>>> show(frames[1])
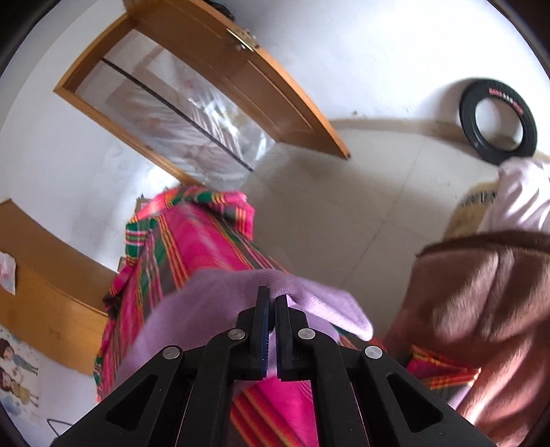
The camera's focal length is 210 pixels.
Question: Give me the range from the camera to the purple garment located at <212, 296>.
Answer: 0.163 metres

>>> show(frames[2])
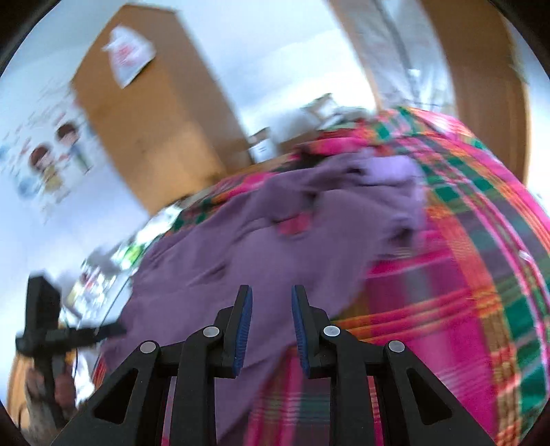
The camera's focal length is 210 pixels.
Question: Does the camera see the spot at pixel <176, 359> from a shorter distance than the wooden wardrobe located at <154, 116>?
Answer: yes

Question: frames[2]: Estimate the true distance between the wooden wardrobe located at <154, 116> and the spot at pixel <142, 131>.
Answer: 0.146 metres

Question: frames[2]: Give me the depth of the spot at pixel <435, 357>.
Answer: 0.111 metres

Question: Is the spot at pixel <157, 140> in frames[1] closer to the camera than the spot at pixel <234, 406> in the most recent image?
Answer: no

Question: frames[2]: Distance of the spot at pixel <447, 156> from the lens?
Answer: 0.276 metres

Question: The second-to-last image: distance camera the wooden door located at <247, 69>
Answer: 0.908 metres

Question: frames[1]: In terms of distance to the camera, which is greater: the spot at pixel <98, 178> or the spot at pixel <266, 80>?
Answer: the spot at pixel <98, 178>

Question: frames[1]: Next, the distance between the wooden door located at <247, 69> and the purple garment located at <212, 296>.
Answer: 1.237 metres

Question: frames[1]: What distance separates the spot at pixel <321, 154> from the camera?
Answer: 1.385 metres

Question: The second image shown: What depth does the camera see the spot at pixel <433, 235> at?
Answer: 0.194 metres

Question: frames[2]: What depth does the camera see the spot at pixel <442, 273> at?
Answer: 0.159 metres

